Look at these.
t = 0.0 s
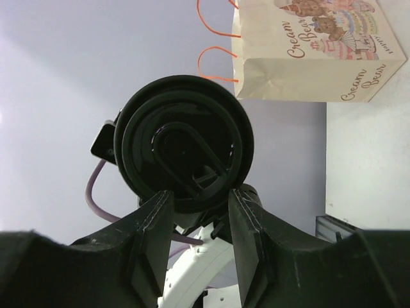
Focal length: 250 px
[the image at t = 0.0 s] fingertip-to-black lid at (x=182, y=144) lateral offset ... 0.9 cm to the left
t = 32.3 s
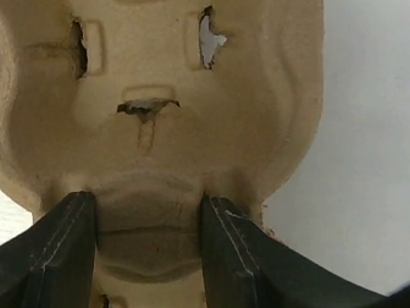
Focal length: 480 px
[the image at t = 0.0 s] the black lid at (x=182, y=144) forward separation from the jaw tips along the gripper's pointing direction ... 1.8 cm
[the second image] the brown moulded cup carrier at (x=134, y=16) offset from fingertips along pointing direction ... 5.6 cm
